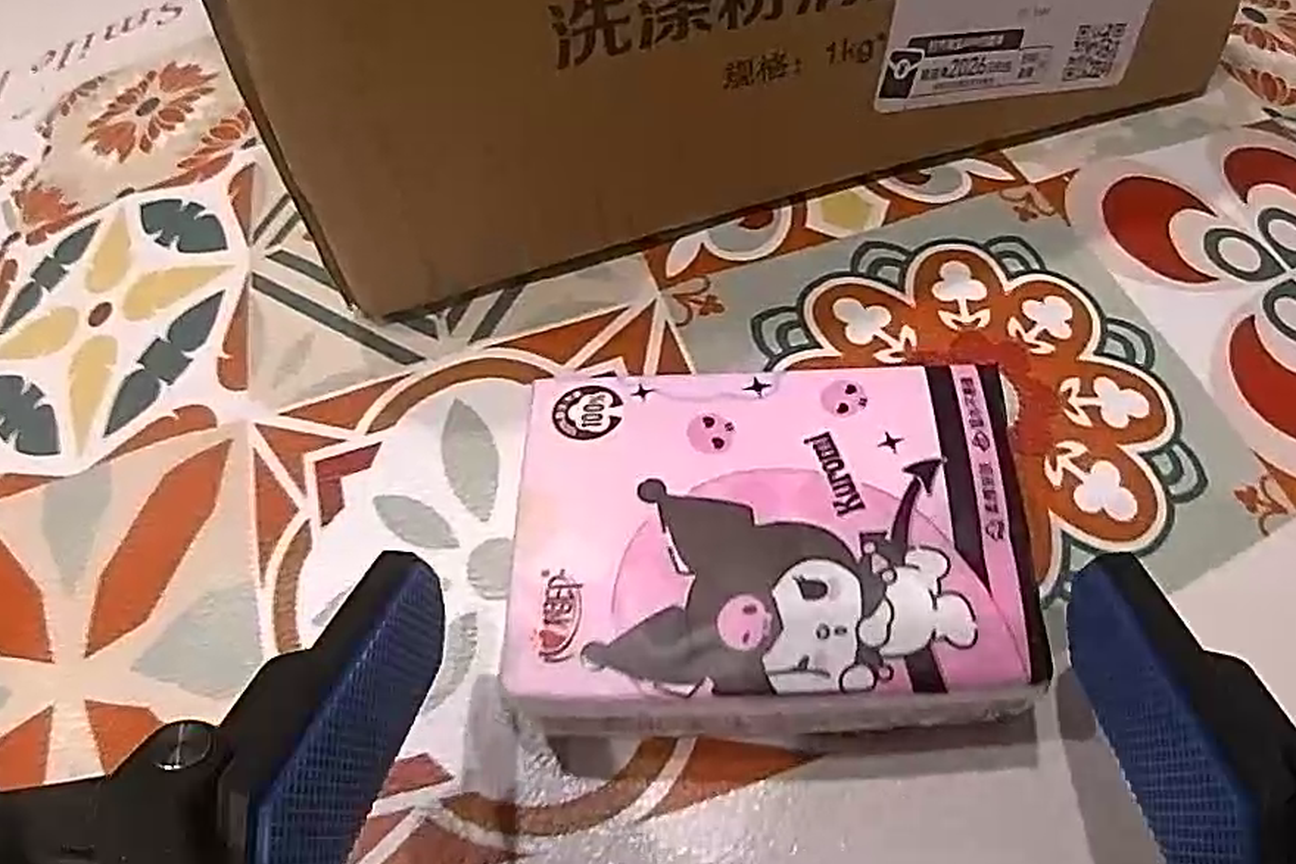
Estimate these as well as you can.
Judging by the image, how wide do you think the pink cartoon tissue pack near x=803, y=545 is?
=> 2.7 inches.
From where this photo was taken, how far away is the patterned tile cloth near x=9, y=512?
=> 5.8 inches.
